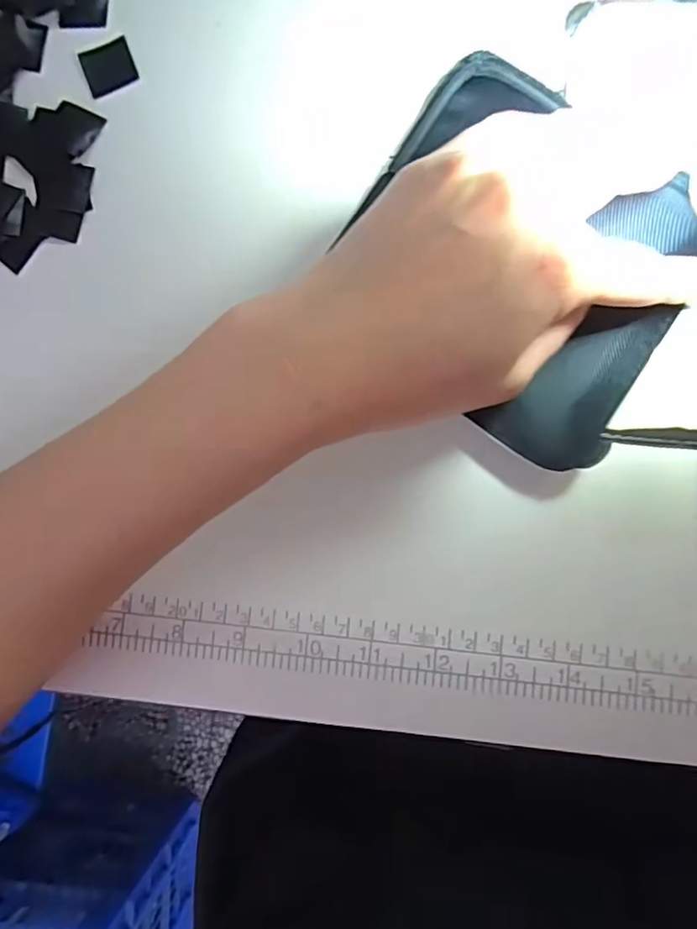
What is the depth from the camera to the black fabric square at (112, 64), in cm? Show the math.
Edge pixels: (84, 77), (133, 58)
Real span parallel to the image plane ≈ 2.3 cm
Apparent span = √((133 − 84)² + (77 − 58)²) = 53 px
Focal length ≈ 580 px
Depth = focal length × real span / apparent span = 580 × 2.3 / 53 = 25.2 cm
